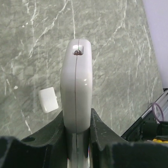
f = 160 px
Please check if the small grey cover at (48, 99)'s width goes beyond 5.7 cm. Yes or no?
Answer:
no
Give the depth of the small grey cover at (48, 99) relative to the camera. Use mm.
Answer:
325 mm
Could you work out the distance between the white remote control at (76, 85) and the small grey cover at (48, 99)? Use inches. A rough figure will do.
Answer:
10 in
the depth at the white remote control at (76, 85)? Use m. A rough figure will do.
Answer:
0.08 m
